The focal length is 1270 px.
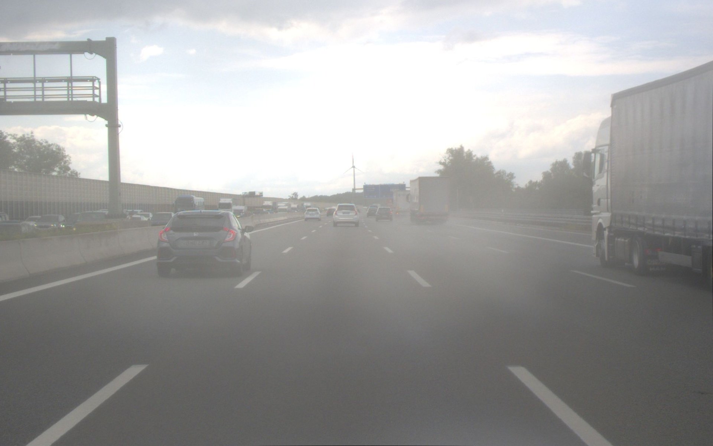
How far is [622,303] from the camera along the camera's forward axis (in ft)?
63.2

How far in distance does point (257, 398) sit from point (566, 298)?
11255 mm

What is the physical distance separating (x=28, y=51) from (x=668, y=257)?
33336mm

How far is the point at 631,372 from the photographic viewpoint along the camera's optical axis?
11496mm

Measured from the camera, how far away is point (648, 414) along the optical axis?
9.34 meters

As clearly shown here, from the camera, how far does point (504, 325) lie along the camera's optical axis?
15959mm

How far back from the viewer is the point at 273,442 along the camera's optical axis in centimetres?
820

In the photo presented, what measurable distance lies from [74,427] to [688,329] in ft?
29.8

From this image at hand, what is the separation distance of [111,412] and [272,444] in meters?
1.81

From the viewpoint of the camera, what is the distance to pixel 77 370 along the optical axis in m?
11.7

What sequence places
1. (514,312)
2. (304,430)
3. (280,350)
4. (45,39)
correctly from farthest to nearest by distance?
1. (45,39)
2. (514,312)
3. (280,350)
4. (304,430)

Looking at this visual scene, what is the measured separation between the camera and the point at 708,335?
14.9m

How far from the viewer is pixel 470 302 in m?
19.5

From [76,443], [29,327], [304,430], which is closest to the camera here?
[76,443]

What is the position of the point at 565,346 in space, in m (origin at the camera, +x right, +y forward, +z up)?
(2.30, 13.88, -1.38)

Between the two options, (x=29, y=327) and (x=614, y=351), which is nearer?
(x=614, y=351)

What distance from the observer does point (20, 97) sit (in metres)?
51.3

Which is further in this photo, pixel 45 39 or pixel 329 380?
pixel 45 39

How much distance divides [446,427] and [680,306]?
36.8 ft

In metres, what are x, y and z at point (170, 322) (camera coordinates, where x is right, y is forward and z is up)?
(-2.38, 16.43, -1.34)

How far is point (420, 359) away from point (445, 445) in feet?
14.3

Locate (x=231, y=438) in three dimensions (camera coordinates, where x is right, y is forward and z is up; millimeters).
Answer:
(-790, 8225, -1410)

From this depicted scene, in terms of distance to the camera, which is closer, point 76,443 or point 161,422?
point 76,443
